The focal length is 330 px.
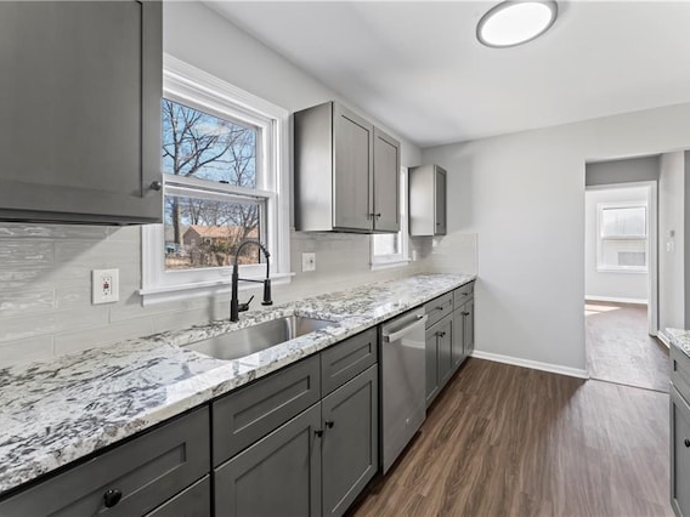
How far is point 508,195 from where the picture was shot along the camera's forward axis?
11.6 feet

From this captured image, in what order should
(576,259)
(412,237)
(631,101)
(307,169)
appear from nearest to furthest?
1. (307,169)
2. (631,101)
3. (576,259)
4. (412,237)

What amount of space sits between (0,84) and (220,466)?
1.11 meters

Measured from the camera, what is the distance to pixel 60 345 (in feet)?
3.87

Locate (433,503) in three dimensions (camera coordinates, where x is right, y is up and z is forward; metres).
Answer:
(0.46, -1.26, 1.67)

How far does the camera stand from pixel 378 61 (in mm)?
2162

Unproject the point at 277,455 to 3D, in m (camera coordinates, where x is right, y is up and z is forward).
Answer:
(-0.23, -0.68, 1.14)

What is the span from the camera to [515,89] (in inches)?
98.5

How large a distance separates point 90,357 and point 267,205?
1.19 meters

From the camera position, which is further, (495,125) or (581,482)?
(495,125)

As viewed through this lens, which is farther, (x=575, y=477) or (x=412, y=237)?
(x=412, y=237)

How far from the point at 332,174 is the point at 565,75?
1847 mm

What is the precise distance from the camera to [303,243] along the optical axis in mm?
2291

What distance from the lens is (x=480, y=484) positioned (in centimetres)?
179

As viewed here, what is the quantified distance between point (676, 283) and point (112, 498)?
5.30 meters

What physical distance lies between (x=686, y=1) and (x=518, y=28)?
77 cm

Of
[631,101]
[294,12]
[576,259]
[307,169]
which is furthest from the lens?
[576,259]

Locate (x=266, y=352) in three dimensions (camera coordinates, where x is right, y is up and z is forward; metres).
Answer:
(-0.28, -0.34, 1.21)

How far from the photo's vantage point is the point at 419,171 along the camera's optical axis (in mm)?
3657

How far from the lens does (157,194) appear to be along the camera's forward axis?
3.63 ft

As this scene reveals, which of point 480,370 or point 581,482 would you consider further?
point 480,370

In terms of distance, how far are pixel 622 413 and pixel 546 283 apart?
128 centimetres

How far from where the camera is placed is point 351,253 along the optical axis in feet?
9.16
